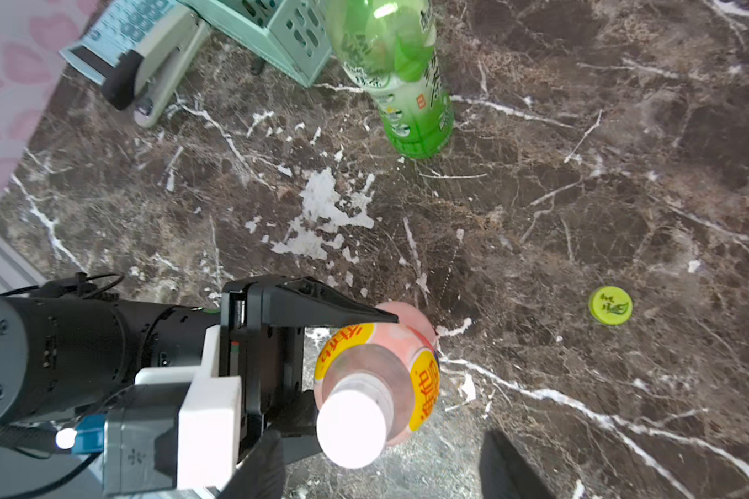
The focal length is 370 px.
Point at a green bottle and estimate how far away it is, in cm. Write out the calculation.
Location: (378, 19)
Endpoints: (331, 43), (434, 23)
Apparent span = sqrt((434 - 331)^2 + (43 - 23)^2) = 105 px
Physical span: about 6.3 cm
Distance from the camera = focal length * physical span / apparent span = 370 * 6.3 / 105 = 22.2 cm
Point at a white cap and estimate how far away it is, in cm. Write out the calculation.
Location: (356, 416)
Endpoints: (320, 410), (389, 430)
Apparent span = sqrt((389 - 320)^2 + (430 - 410)^2) = 72 px
Physical span: about 3.0 cm
Distance from the camera = focal length * physical span / apparent span = 370 * 3.0 / 72 = 15.4 cm
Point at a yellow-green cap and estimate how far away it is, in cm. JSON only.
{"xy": [610, 301], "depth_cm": 31.0}
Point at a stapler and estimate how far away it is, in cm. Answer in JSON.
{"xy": [135, 53], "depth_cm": 44.6}
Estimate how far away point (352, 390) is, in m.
0.154
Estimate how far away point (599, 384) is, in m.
0.314
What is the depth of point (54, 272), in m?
0.507
